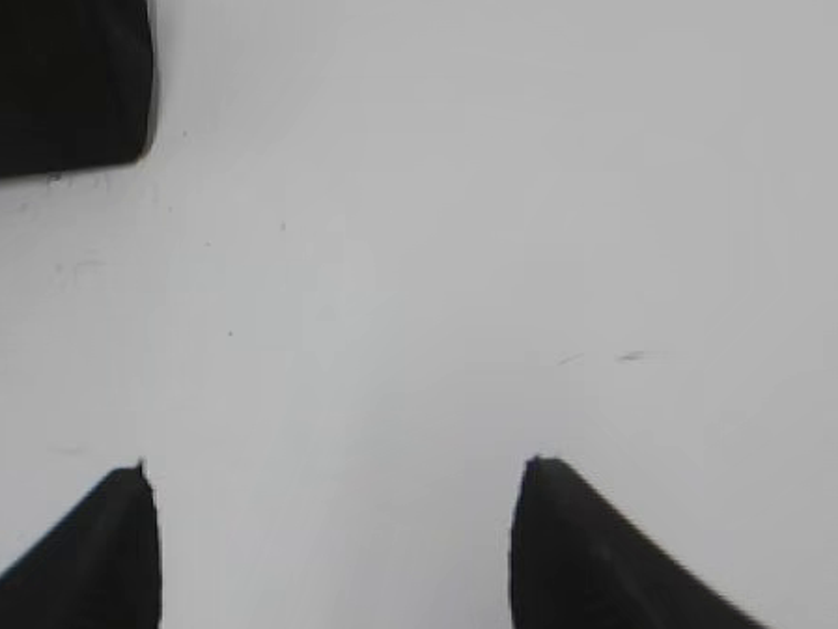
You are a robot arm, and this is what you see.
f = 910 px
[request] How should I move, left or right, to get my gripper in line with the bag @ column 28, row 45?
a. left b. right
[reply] a
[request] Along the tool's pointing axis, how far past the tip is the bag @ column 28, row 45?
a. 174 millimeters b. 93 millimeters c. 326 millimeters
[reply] c
